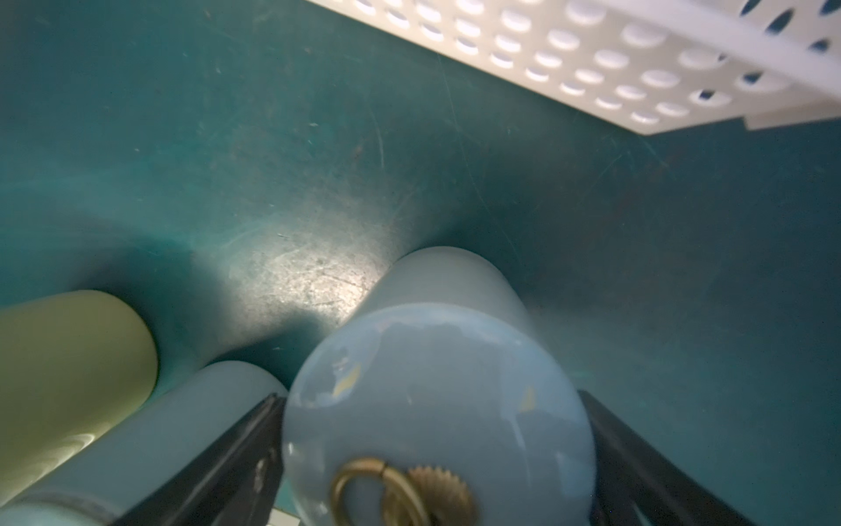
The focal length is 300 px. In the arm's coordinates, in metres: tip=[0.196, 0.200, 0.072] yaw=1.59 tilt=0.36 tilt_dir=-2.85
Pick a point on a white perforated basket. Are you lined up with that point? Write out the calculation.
White perforated basket: pixel (658, 64)
Where the gripper would land: (422, 420)
Gap right in the picture: about 0.071 m
Gap up in the picture: about 0.104 m
Picture right, in the arm's axes = (cos(yaw), sin(yaw)) = (cos(1.59), sin(1.59)) = (-0.019, 1.000)
Picture up, in the arm's axes = (-sin(yaw), cos(yaw)) = (-1.000, -0.019)
Move = gap right * picture right + gap up * picture up = 0.071 * (-0.019, 1.000) + 0.104 * (-1.000, -0.019) = (-0.105, 0.069) m
New position = tip + move = (0.196, 0.200) + (-0.105, 0.069) = (0.091, 0.269) m
Distance to move = sqrt((-0.105)^2 + 0.069^2) = 0.126 m
Lined up (within 0.02 m)? 0.126 >= 0.02, so no
